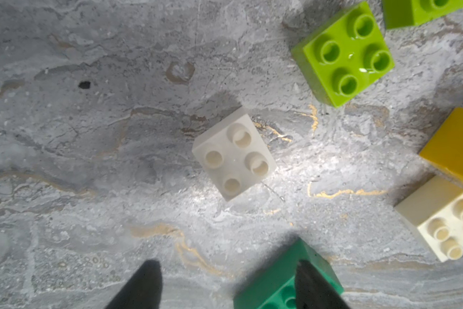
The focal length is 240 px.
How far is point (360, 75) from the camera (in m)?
0.108
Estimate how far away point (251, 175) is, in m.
0.118
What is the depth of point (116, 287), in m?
0.159
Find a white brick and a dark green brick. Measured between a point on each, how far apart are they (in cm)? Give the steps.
White brick: at (234, 154), depth ~ 11.5 cm
Dark green brick: at (271, 300), depth ~ 14.3 cm
Offset across the image ~ 8.7 cm
Depth offset = 14.3 - 11.5 = 2.8 cm
Straight-line distance = sqrt(offset across the image**2 + depth offset**2) = sqrt(8.7**2 + 2.8**2) = 9.1 cm
